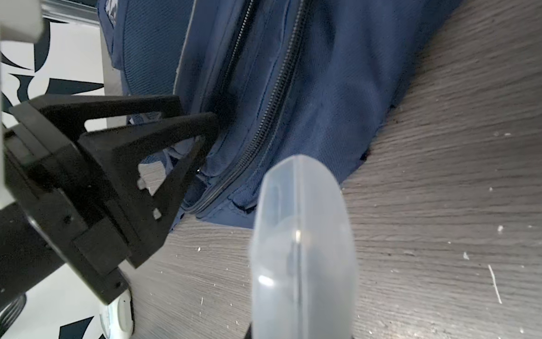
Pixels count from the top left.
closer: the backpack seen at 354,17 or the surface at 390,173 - The backpack seen at 354,17.
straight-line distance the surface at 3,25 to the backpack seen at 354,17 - 5 inches.
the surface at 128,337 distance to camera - 26 inches.
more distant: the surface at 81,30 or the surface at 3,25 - The surface at 81,30.
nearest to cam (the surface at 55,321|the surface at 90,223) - The surface at 90,223.
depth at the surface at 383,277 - 8 inches.
